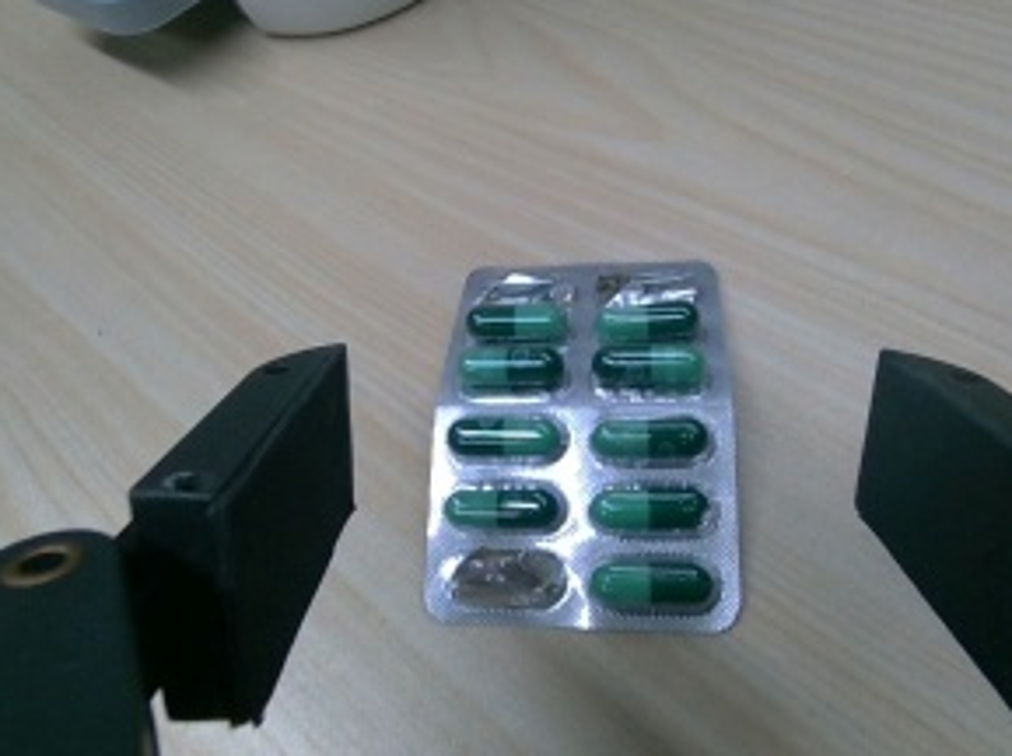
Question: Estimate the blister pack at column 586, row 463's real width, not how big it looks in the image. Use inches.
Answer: 2.1 inches

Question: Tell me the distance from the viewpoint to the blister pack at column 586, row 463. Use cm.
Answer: 13.7 centimetres

